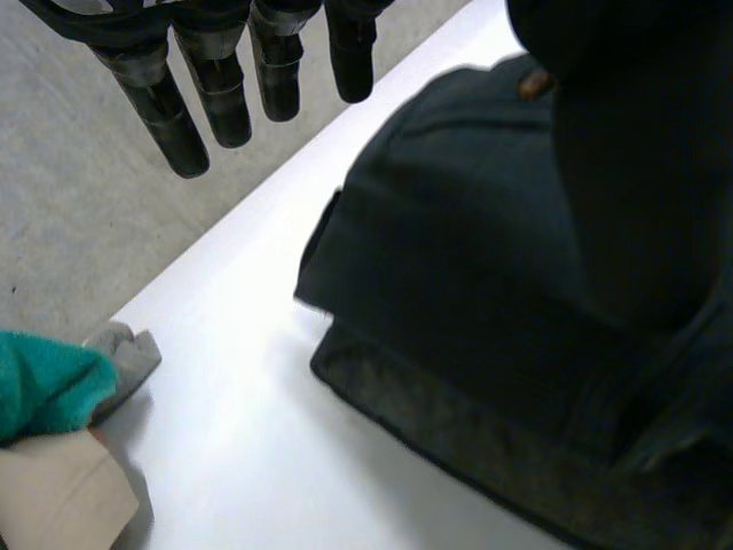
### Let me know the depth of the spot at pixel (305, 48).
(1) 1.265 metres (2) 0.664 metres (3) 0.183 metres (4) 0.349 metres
2

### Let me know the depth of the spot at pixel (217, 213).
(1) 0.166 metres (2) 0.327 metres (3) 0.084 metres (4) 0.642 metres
4

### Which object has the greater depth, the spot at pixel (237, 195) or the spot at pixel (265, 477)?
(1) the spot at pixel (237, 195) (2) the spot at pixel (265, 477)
1

